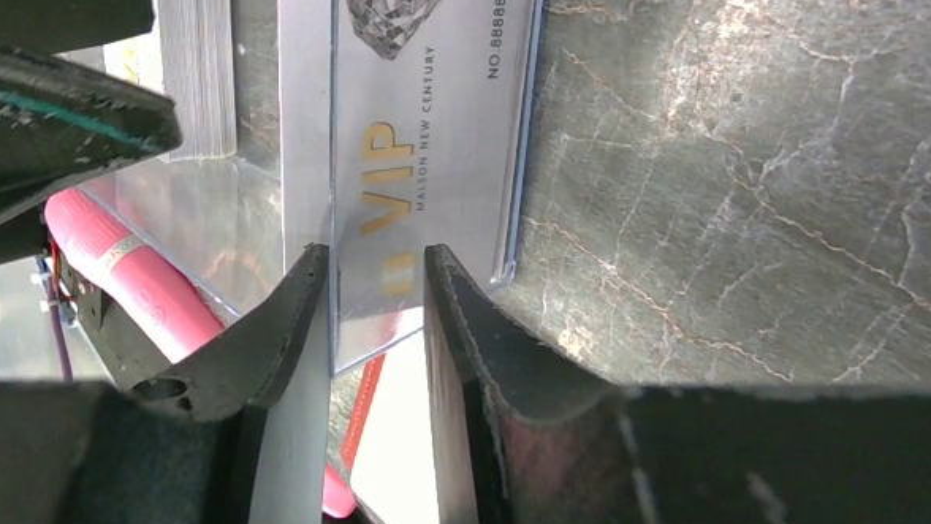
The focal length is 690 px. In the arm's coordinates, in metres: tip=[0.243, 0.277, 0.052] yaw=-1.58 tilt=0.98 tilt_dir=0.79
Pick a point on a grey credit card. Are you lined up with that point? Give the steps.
Grey credit card: pixel (433, 3)
Spot straight below the gripper: (397, 252)
Offset right in the image ≈ 0.004 m
Offset up in the image ≈ 0.053 m
Image right, in the arm's axes = (cos(yaw), sin(yaw)) = (cos(-1.58), sin(-1.58)) = (-0.009, -1.000)
Image up, in the arm's axes = (-sin(yaw), cos(yaw)) = (1.000, -0.009)
Move = offset right · image right + offset up · image up = 0.004 · (-0.009, -1.000) + 0.053 · (1.000, -0.009) = (0.053, -0.004) m
New position = tip + move = (0.243, 0.277) + (0.053, -0.004) = (0.296, 0.273) m
Distance to move = √(0.053² + (-0.004)²) = 0.053 m
Lined up (within 0.02 m)? 0.053 ≥ 0.02, so no
